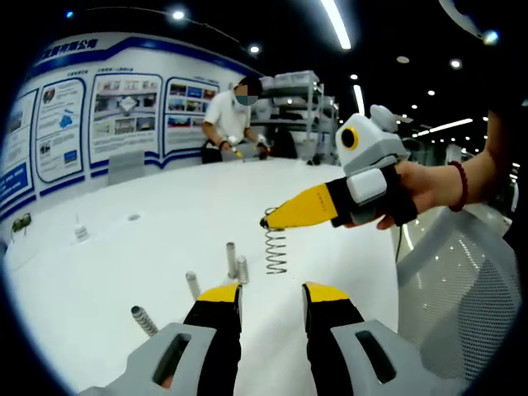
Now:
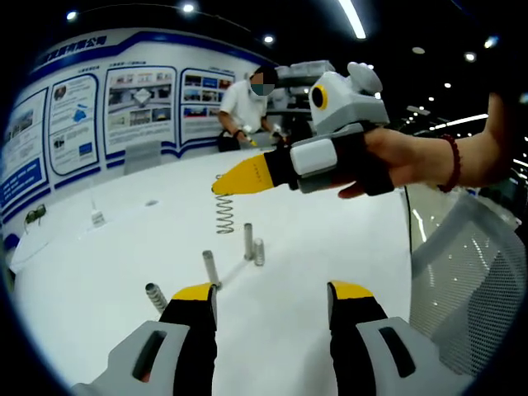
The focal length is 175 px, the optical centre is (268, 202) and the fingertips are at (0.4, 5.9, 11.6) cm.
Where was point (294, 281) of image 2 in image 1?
[279, 298]
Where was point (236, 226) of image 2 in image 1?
[219, 244]
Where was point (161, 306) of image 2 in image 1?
[148, 328]
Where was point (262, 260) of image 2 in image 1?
[246, 278]
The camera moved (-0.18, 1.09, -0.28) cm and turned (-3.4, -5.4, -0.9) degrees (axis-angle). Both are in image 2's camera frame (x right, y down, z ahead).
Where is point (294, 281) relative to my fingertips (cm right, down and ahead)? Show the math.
Same point in image 1: (279, 298)
Lens distortion: too large to triangulate
Depth by eye ~ 21.4 cm
Right of the camera ~ 3.5 cm
Down from the camera ~ 10.6 cm
From the fingertips = (right, down, depth) - fingertips = (3.5, 10.6, 21.4) - (0.4, 5.9, 11.6) = (3.1, 4.7, 9.8) cm
If I closed now, would that point be between the fingertips? no
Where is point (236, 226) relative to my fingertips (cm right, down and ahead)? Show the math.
Same point in image 1: (219, 244)
Lens distortion: small
With the camera's turn undone = (219, 244) rotated by (3.4, 5.4, 0.9) degrees = (236, 232)
Parallax in y = 232 - 226 = 6 px, too small to triangulate
Depth by eye ~ 33.8 cm
Right of the camera ~ -6.4 cm
Down from the camera ~ 4.8 cm
From the fingertips = (right, down, depth) - fingertips = (-6.4, 4.8, 33.8) - (0.4, 5.9, 11.6) = (-6.8, -1.1, 22.2) cm
If I closed now, would that point be between the fingertips? no
